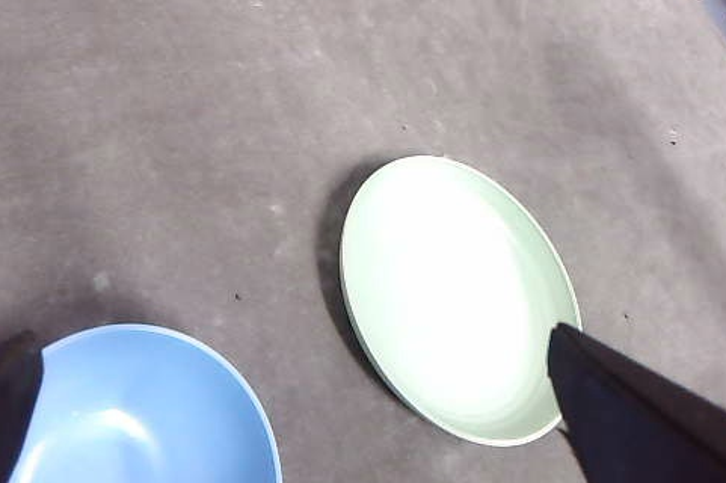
The side offset from the fingertips to the bowl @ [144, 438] works out to 8 cm to the left.
Relative to the gripper, the plate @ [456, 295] is on the right.
The approach-axis offset between the TCP and the plate is 32 cm.
The approach-axis offset between the TCP and the bowl is 17 cm.
The TCP, moving up or down in the tool frame to center on the bowl, needs to go 17 cm down.
